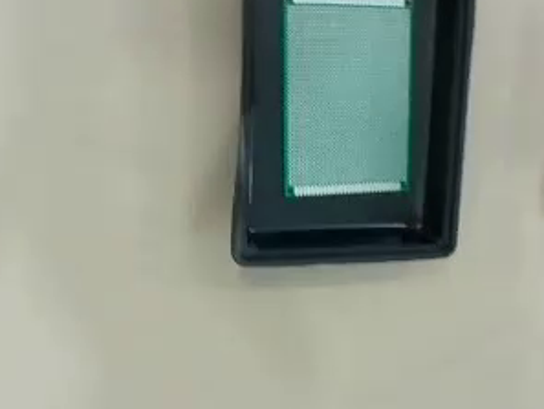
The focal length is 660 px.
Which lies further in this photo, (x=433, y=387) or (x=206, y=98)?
(x=433, y=387)

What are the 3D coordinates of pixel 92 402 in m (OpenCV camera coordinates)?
(-0.118, 0.127, 0.406)

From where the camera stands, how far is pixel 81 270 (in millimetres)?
385

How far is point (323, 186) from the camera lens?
1.319 feet

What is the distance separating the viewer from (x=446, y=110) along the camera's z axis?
0.388 meters

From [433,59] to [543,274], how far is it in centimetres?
18.0

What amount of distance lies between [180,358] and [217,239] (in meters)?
0.082

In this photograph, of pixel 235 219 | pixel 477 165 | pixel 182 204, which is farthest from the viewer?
pixel 477 165

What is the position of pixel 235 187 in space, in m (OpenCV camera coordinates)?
(-0.020, -0.009, 0.360)

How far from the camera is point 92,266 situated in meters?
0.386

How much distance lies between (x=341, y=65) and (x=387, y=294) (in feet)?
0.500

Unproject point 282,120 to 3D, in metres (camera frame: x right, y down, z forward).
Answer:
(0.006, -0.050, 0.388)

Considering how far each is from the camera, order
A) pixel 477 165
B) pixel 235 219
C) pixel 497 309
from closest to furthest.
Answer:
pixel 235 219, pixel 477 165, pixel 497 309

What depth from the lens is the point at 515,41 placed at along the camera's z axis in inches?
15.96

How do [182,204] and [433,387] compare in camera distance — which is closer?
[182,204]

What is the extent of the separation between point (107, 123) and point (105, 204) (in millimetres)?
47

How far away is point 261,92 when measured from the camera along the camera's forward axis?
0.382m

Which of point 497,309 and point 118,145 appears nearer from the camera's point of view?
point 118,145

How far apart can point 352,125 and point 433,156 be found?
0.181 feet

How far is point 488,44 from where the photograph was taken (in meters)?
0.402

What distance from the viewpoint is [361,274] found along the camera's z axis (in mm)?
422

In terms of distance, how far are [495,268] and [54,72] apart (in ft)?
1.033

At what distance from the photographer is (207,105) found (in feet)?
1.239
